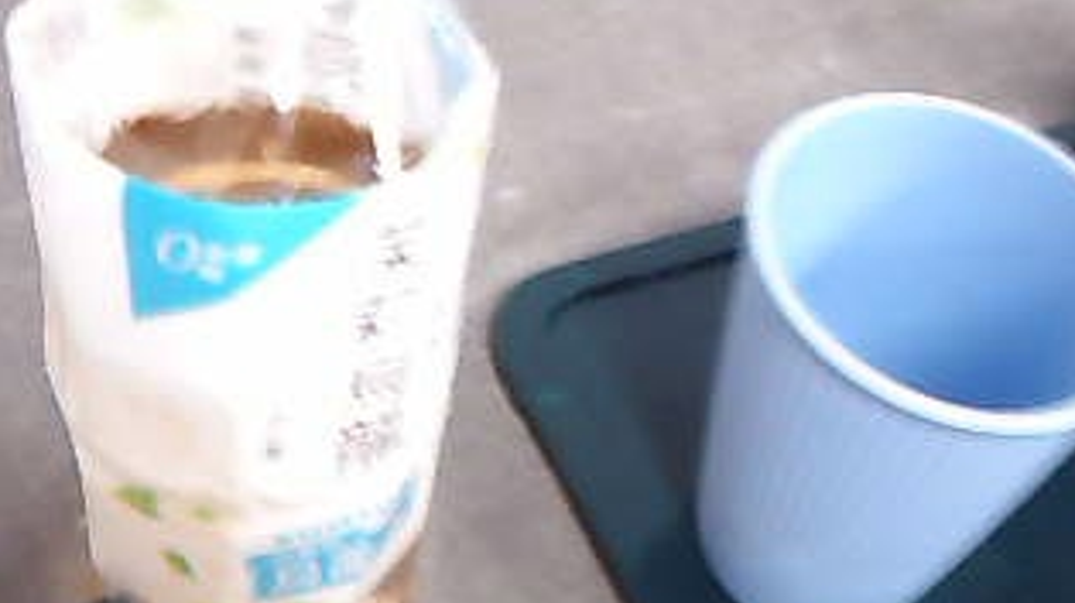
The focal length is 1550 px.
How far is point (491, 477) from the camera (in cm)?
37.0
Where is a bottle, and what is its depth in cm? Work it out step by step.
Location: (251, 83)
Edges: (44, 259), (472, 206)
Size in pixels = √((472 − 44)² + (259 − 206)²) = 431 px
Physical size ≈ 5.8 cm
Distance from the camera = focal length × physical size / size in pixels = 1550 × 5.8 / 431 = 20.9 cm
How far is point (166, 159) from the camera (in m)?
0.194
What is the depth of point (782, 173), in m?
0.302
